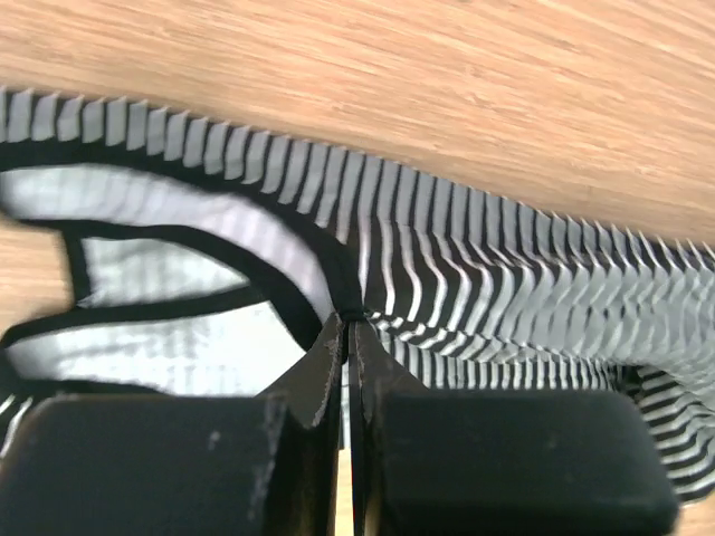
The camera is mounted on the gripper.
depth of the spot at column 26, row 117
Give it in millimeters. about 200mm
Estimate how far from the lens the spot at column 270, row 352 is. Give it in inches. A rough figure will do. about 10in
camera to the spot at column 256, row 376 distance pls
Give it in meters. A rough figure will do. about 0.25m
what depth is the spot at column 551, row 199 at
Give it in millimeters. about 307mm
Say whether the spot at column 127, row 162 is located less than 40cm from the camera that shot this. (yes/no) yes
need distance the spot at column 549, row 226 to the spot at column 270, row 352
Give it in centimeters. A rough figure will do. about 21cm
